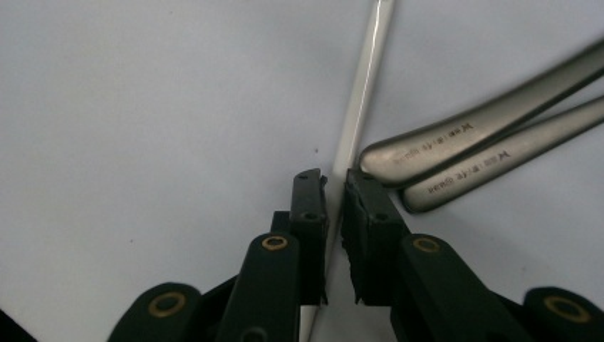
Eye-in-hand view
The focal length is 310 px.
<question>distance the surface at (36,264) and the stick at (361,107)
a) 14.1 cm
b) 50.8 cm
c) 96.5 cm
d) 26.8 cm</question>
<answer>a) 14.1 cm</answer>
<question>What is the direct line distance between the surface at (363,230) and the surface at (150,161)?
a) 18.3 cm
b) 8.8 cm
c) 38.0 cm
d) 79.0 cm</question>
<answer>b) 8.8 cm</answer>
<question>From the camera's point of view, is the surface at (533,194) or the surface at (363,230) farther away?
a) the surface at (363,230)
b) the surface at (533,194)</question>
<answer>b) the surface at (533,194)</answer>
